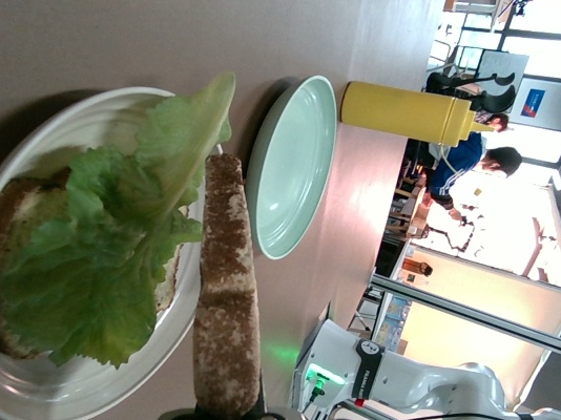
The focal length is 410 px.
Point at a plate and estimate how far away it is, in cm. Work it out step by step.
Location: (292, 153)
Edges: (267, 256), (311, 77)
Apparent size = √((311 − 267)² + (256 − 77)²) = 184 px
True size ≈ 19.0 cm
Distance = focal length × true size / apparent size = 410 × 19.0 / 184 = 42.3 cm
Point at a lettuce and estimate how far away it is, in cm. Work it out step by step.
Location: (77, 288)
Edges: (48, 350), (213, 80)
Apparent size = √((213 − 48)² + (350 − 80)²) = 316 px
True size ≈ 17.1 cm
Distance = focal length × true size / apparent size = 410 × 17.1 / 316 = 22.2 cm
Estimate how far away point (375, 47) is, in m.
0.66
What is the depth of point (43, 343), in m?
0.20
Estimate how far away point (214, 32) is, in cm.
28.7
